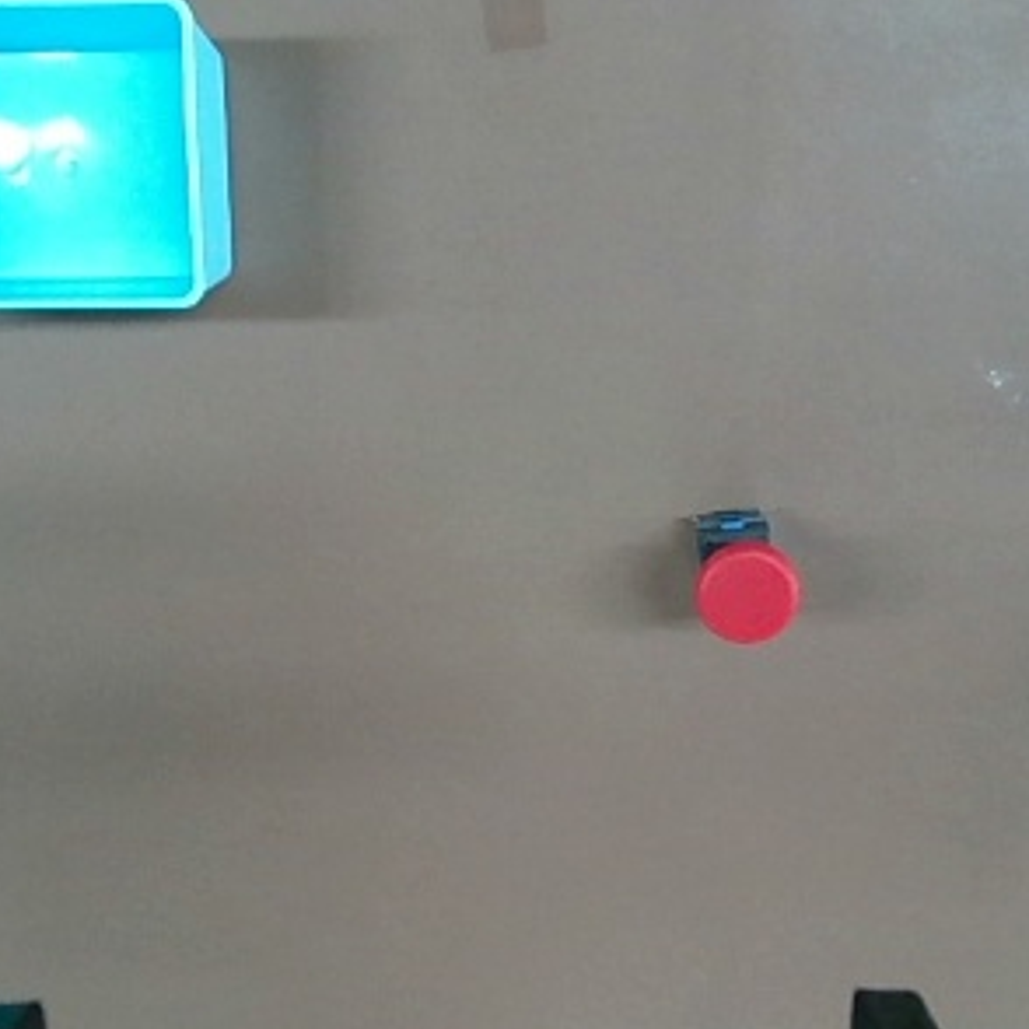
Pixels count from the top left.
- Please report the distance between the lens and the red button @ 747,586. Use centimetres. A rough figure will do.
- The red button @ 747,586 sits 50 cm from the camera.
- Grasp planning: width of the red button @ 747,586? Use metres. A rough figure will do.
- The red button @ 747,586 has a width of 0.04 m.
